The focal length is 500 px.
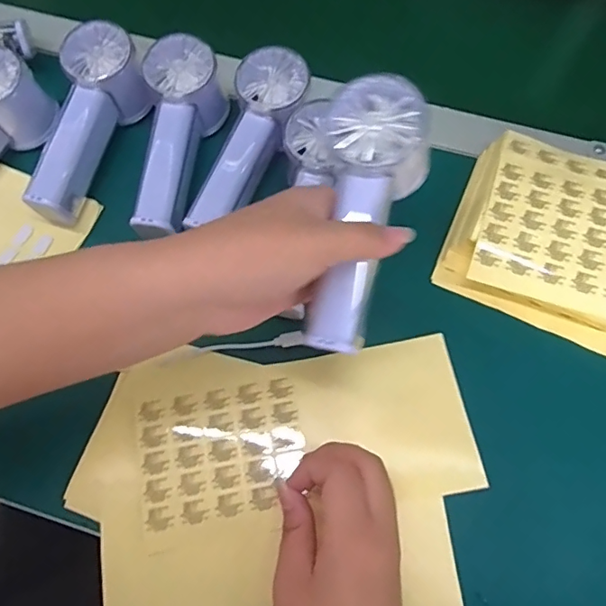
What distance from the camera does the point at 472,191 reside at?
38.5 cm

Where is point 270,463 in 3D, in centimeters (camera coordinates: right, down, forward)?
(-2.2, 10.5, 33.0)

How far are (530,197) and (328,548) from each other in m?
0.271

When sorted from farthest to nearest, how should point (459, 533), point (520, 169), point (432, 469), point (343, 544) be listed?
1. point (459, 533)
2. point (520, 169)
3. point (432, 469)
4. point (343, 544)

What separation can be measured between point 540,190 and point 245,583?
0.330 metres

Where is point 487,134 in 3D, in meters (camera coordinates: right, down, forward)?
(0.150, -0.136, 0.409)

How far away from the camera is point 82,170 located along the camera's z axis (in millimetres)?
382

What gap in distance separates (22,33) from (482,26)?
55.8 cm

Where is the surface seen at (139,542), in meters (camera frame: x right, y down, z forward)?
(-0.102, 0.149, 0.313)

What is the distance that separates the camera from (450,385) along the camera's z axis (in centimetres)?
34.6

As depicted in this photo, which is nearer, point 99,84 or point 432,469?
point 432,469

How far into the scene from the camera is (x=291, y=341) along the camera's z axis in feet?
1.165

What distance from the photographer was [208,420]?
33.8 cm

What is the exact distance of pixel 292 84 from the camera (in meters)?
0.374

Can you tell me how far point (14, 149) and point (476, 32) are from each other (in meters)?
0.593

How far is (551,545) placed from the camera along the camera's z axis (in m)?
0.414

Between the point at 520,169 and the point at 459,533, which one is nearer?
the point at 520,169

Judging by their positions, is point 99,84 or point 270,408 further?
point 99,84

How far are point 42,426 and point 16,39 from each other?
12.62 inches

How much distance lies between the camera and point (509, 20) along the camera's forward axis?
0.668 m

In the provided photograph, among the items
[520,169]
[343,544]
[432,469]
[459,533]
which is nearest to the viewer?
[343,544]

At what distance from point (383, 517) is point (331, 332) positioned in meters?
0.104

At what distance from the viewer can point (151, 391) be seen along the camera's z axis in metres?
0.343
